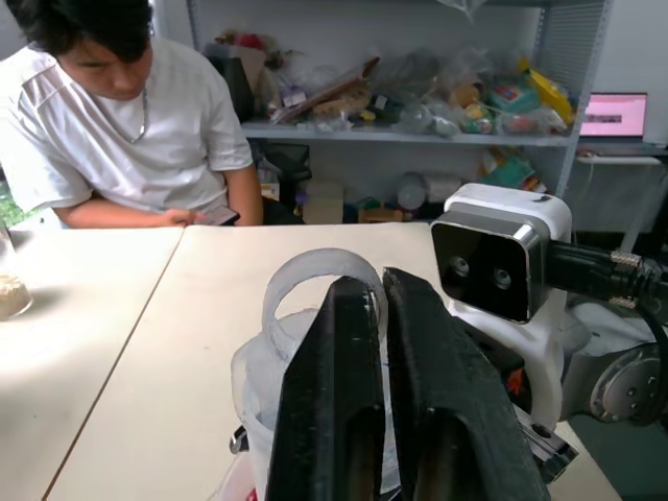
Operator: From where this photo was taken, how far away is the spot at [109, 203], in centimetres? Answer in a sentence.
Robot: I'd say 89.2 centimetres.
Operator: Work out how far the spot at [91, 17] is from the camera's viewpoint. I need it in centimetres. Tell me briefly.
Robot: 61.9 centimetres.
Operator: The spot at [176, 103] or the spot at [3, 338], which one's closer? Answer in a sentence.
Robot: The spot at [3, 338] is closest.
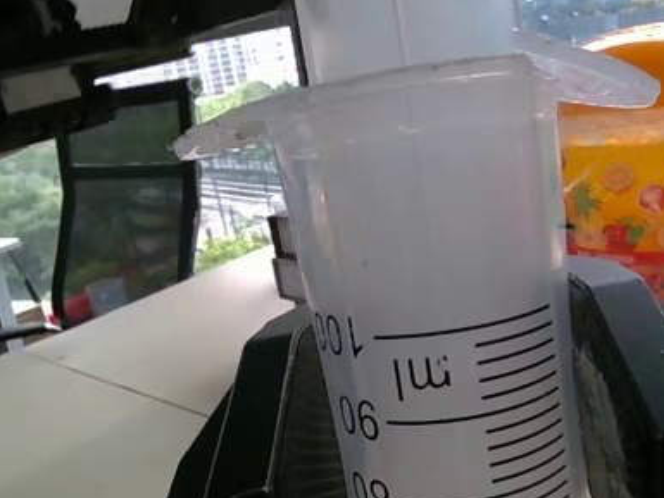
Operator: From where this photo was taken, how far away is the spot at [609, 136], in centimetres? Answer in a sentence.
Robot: I'd say 32.9 centimetres.
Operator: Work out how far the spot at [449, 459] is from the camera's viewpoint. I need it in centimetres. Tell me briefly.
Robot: 7.9 centimetres.
